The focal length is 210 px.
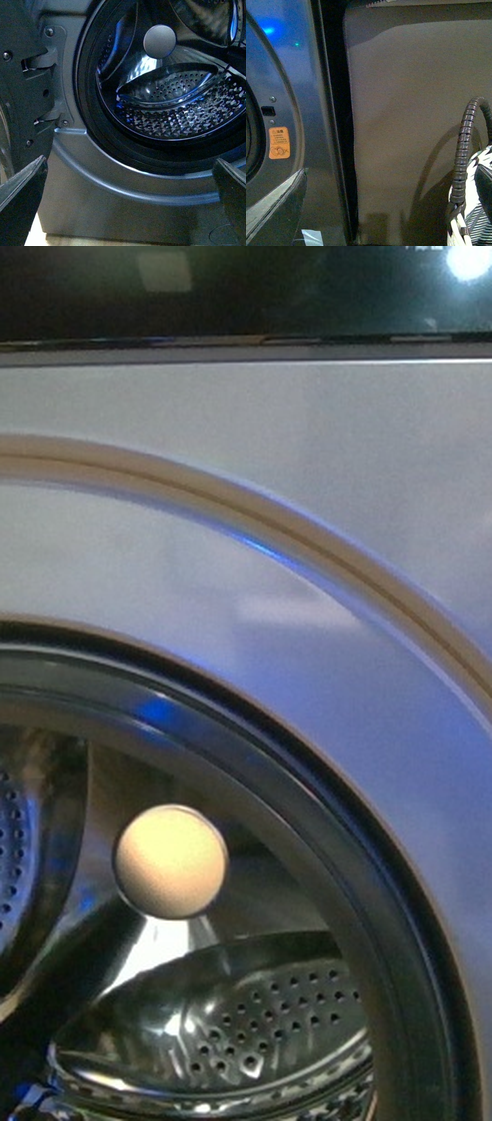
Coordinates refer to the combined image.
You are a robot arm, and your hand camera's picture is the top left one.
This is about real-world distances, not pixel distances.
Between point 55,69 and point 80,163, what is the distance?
0.188 meters

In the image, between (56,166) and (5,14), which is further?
(56,166)

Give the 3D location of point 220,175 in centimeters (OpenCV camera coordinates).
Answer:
(4.4, 2.4, 9.5)

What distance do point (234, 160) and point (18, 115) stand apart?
389mm

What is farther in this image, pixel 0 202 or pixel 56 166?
pixel 56 166

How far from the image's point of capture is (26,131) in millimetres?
258

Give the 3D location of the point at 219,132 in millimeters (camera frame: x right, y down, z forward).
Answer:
(210, 20, 459)

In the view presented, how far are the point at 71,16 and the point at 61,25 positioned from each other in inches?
0.66

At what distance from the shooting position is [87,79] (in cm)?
30.3

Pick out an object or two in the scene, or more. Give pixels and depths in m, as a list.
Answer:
- silver-grey washing machine [99, 204]: 0.456 m

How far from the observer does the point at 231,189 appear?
0.088 meters

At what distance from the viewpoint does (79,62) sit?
287 millimetres

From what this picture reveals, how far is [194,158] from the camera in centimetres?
42.6

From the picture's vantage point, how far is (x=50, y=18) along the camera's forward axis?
0.255 metres

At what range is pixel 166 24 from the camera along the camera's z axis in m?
0.681

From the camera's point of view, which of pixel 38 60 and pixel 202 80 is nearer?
pixel 38 60

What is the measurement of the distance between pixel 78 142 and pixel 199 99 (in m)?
0.514

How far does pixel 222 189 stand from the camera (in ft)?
0.308
